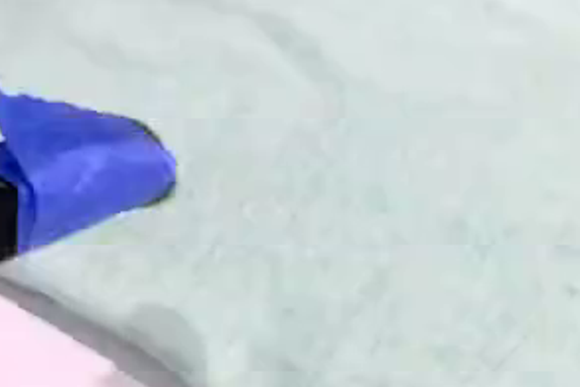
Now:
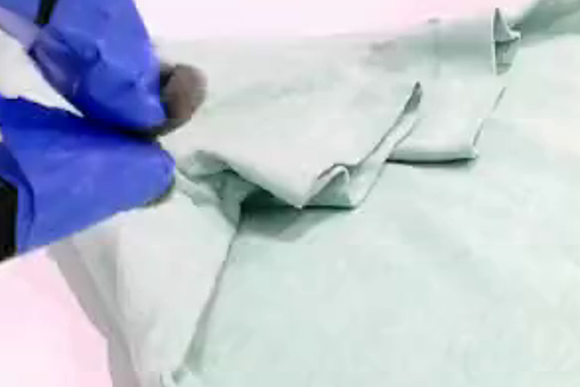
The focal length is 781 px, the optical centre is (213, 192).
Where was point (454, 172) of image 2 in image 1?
out of view
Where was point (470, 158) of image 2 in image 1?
out of view
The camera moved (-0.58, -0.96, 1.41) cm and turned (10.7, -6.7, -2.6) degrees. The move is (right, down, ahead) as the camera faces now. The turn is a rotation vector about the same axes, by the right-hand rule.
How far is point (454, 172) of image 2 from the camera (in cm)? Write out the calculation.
In image 1: out of view, so can't triangulate
Estimated depth ~ 18.1 cm
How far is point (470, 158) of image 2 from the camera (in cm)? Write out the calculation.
In image 1: out of view, so can't triangulate
Estimated depth ~ 18.6 cm
